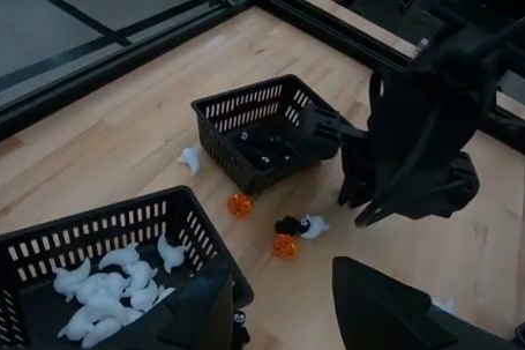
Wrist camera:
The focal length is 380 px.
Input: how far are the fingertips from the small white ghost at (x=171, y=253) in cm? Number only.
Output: 21.9
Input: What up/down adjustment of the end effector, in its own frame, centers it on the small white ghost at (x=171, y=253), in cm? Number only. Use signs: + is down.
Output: 8.5
